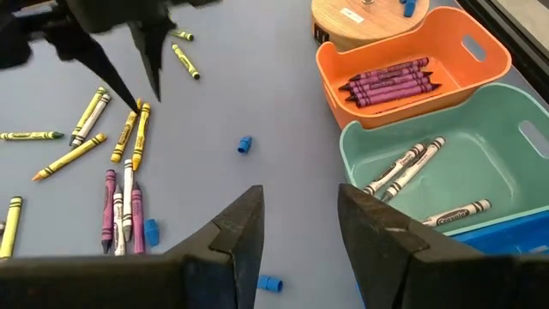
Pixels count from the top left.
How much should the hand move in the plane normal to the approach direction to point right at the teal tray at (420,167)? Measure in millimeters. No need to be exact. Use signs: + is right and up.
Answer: [+125, -47]
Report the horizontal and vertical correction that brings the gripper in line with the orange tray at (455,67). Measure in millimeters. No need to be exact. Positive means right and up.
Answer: [+182, +37]
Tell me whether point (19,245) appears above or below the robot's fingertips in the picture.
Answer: below
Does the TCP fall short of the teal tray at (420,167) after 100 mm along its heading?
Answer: yes
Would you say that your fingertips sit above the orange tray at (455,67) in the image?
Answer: no
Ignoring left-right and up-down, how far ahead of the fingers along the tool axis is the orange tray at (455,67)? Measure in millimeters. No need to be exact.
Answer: 211
